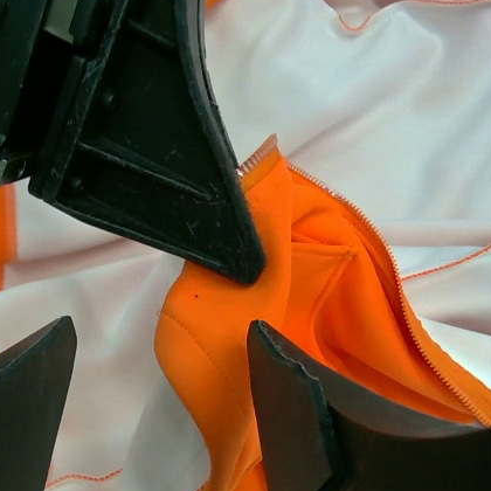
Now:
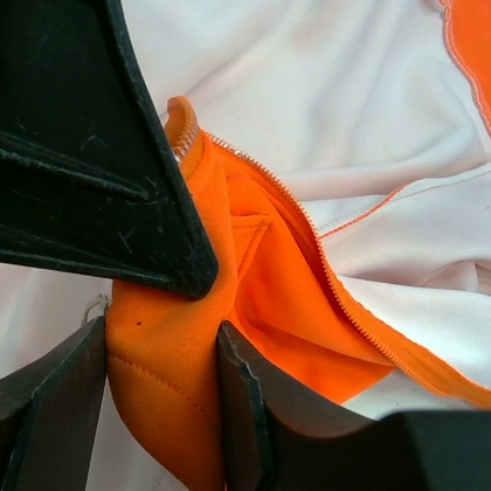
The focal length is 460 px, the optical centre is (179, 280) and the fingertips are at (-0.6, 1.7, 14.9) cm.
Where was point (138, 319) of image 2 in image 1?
[196, 293]
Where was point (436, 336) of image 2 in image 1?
out of view
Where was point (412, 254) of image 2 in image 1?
out of view
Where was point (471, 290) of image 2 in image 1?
out of view
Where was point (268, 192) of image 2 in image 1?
[355, 227]
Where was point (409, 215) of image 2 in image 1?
out of view
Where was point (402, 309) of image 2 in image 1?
[488, 358]
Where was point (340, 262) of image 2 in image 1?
[426, 304]
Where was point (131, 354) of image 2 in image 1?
[184, 319]
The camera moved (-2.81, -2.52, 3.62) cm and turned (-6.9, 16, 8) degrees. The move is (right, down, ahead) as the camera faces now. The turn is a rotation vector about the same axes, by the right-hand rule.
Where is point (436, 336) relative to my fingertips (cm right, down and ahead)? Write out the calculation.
Same point in image 1: out of view, so can't triangulate
Depth ≈ 25.8 cm
Right of the camera ≈ 14.6 cm
Down from the camera ≈ 3.2 cm
From the fingertips = (right, down, depth) − fingertips = (14.6, 3.2, 25.8) − (-0.6, 1.7, 14.9) = (15.2, 1.5, 10.9) cm
Would the fingertips close on that exact spot? no
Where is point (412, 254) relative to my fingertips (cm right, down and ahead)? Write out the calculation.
Same point in image 1: out of view, so can't triangulate
Depth ≈ 28.0 cm
Right of the camera = (x − centre x) × depth / focal length = (412 − 179) × 28.0 / 460 = 14.2 cm
Down from the camera = (y − centre y) × depth / focal length = (254 − 280) × 28.0 / 460 = -1.6 cm
From the fingertips = (right, down, depth) − fingertips = (14.2, -1.6, 28.0) − (-0.6, 1.7, 14.9) = (14.8, -3.3, 13.1) cm
Would the fingertips close on that exact spot? no
